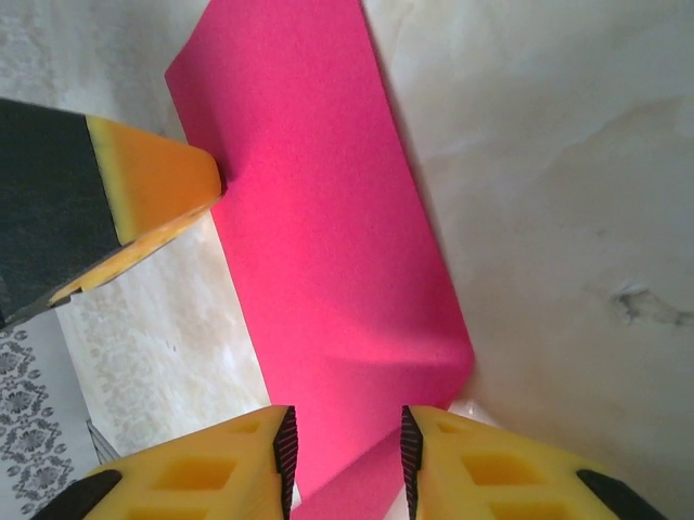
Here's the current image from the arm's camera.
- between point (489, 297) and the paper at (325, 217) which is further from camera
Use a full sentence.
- Comparing point (489, 297) with the paper at (325, 217), the object at greater depth is the paper at (325, 217).
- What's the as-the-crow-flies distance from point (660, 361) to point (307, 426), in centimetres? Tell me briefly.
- The Euclidean distance from point (660, 361) to point (307, 426) measures 11.6 cm.
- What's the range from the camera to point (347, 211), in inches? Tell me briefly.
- Measured from the camera, point (347, 211) is 4.3 in away.
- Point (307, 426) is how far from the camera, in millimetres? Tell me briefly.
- Point (307, 426) appears at a camera distance of 154 mm.
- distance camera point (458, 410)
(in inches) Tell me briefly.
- The z-distance from the camera to point (458, 410) is 4.0 in.
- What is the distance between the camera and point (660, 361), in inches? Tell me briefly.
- In camera coordinates, point (660, 361) has a depth of 2.7 in.
